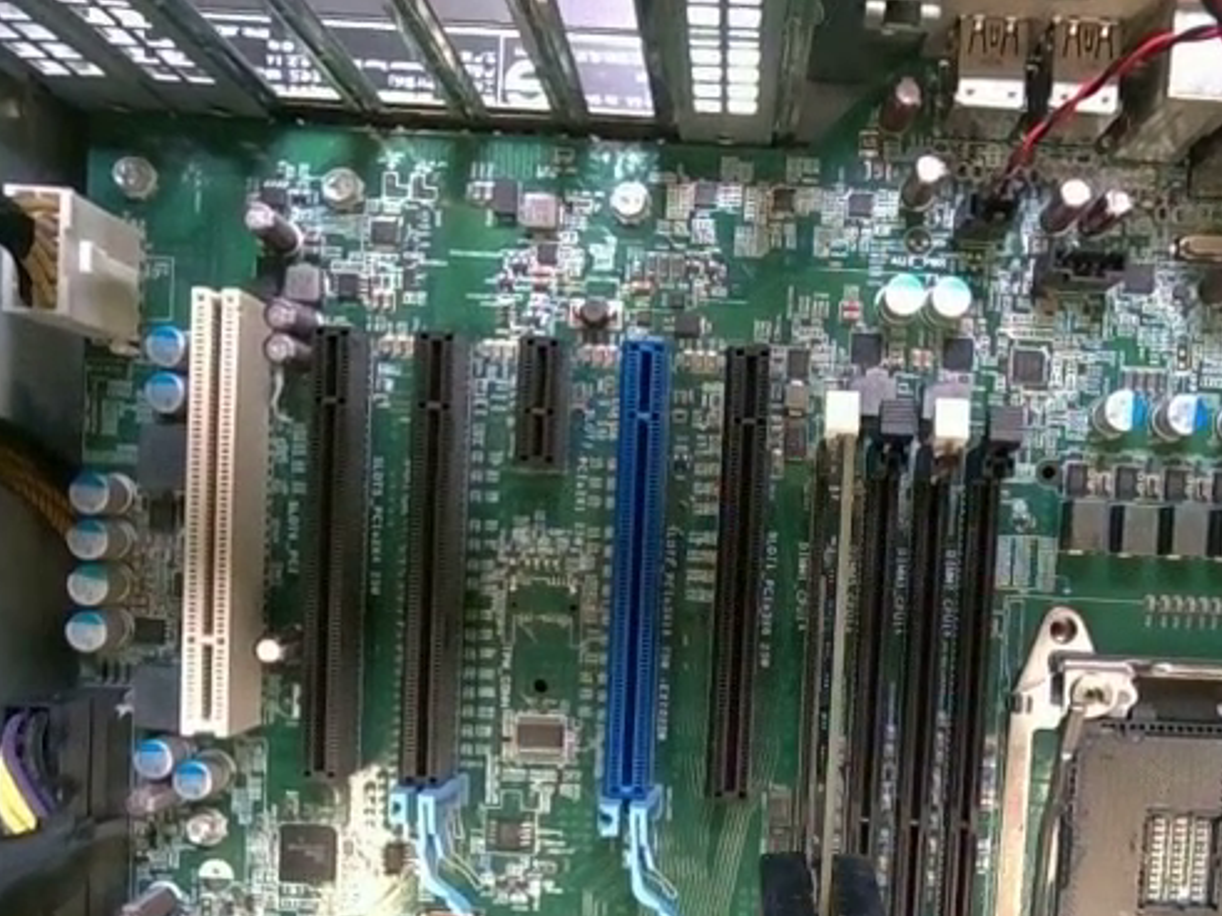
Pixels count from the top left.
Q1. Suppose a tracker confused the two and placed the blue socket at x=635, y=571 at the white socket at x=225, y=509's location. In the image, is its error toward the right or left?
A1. left

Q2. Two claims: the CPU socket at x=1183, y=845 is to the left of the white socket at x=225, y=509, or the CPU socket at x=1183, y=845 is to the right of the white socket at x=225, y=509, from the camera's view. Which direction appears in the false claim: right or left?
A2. left

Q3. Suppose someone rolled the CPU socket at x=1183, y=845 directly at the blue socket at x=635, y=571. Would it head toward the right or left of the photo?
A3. left

